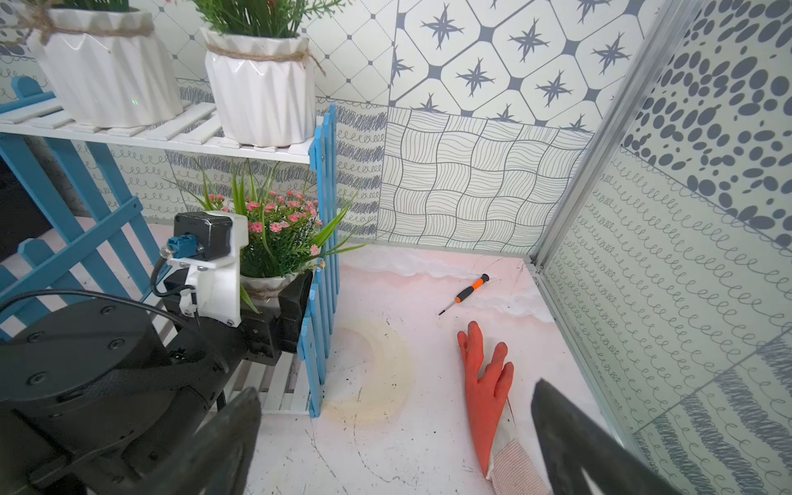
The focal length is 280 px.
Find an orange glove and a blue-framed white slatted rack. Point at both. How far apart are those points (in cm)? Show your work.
Orange glove: pixel (488, 390), depth ≈ 37.1 cm
Blue-framed white slatted rack: pixel (287, 385), depth ≈ 35.6 cm
Offset across the image ≈ 26.4 cm
Depth offset = 37.1 − 35.6 = 1.5 cm
Distance = √(offset across the image² + depth offset²) = √(26.4² + 1.5²) = 26.4 cm
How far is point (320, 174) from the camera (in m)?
0.272
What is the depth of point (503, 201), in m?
0.594
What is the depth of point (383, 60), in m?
0.443
